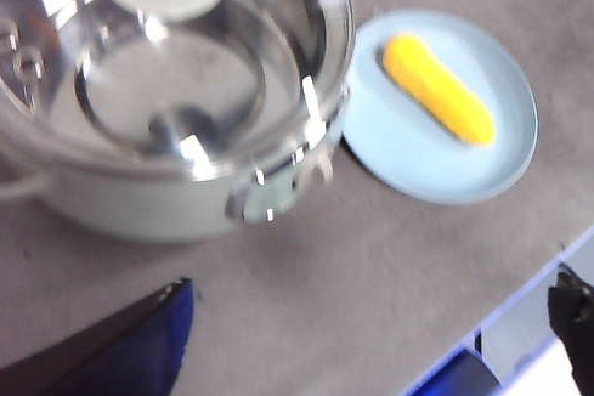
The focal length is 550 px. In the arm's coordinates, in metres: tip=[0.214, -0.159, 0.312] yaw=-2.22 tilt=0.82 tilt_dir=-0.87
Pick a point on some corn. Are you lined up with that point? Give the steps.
Corn: at (437, 88)
Where the gripper would land if lowered straight down: (280, 394)
Error right in the image ≈ 0.123 m
Error up in the image ≈ 0.260 m
Image right, in the arm's axes = (cos(yaw), sin(yaw)) = (cos(-2.22), sin(-2.22)) = (-0.605, -0.797)
Image up, in the arm's axes = (-sin(yaw), cos(yaw)) = (0.797, -0.605)
Move = error right × image right + error up × image up = 0.123 × (-0.605, -0.797) + 0.260 × (0.797, -0.605) = (0.133, -0.255) m
New position = tip + move = (0.214, -0.159) + (0.133, -0.255) = (0.347, -0.414) m
Length of the move = √(0.133² + (-0.255)²) = 0.288 m
Lined up (within 0.02 m)? 0.288 ≥ 0.02, so no
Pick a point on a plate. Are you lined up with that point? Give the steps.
Plate: at (395, 150)
Where the gripper would land if lowered straight down: (280, 394)
Error right in the image ≈ 0.088 m
Error up in the image ≈ 0.206 m
Image right, in the arm's axes = (cos(yaw), sin(yaw)) = (cos(-2.22), sin(-2.22)) = (-0.605, -0.797)
Image up, in the arm's axes = (-sin(yaw), cos(yaw)) = (0.797, -0.605)
Move = error right × image right + error up × image up = 0.088 × (-0.605, -0.797) + 0.206 × (0.797, -0.605) = (0.111, -0.195) m
New position = tip + move = (0.214, -0.159) + (0.111, -0.195) = (0.325, -0.354) m
Length of the move = √(0.111² + (-0.195)²) = 0.224 m
Lined up (within 0.02 m)? 0.224 ≥ 0.02, so no
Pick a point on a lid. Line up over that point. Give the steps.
Lid: at (159, 35)
Where the gripper would land if lowered straight down: (280, 394)
Error right in the image ≈ -0.117 m
Error up in the image ≈ 0.265 m
Image right, in the arm's axes = (cos(yaw), sin(yaw)) = (cos(-2.22), sin(-2.22)) = (-0.605, -0.797)
Image up, in the arm's axes = (-sin(yaw), cos(yaw)) = (0.797, -0.605)
Move = error right × image right + error up × image up = -0.117 × (-0.605, -0.797) + 0.265 × (0.797, -0.605) = (0.282, -0.067) m
New position = tip + move = (0.214, -0.159) + (0.282, -0.067) = (0.496, -0.226) m
Length of the move = √(0.282² + (-0.067)²) = 0.290 m
Lined up before the move (within 0.02 m)? 0.290 ≥ 0.02, so no
